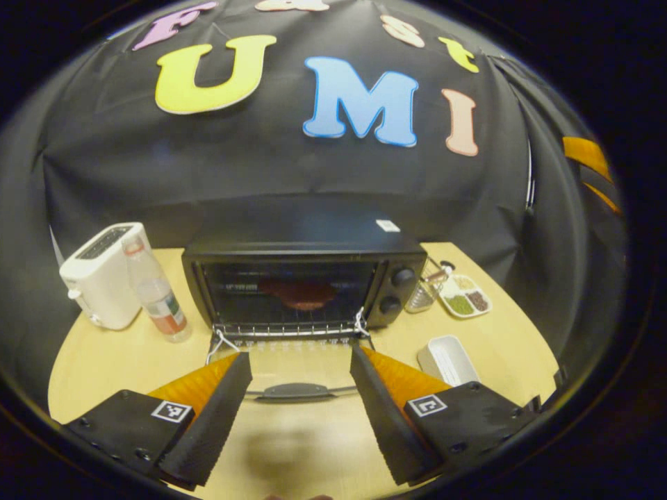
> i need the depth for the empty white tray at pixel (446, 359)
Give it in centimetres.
33.2
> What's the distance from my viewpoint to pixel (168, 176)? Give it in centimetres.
44.6
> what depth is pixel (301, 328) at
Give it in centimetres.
34.9
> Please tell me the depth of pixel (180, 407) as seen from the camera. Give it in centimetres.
4.9
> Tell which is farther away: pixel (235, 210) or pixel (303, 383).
pixel (235, 210)
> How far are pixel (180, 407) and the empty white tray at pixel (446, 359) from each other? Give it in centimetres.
42.6
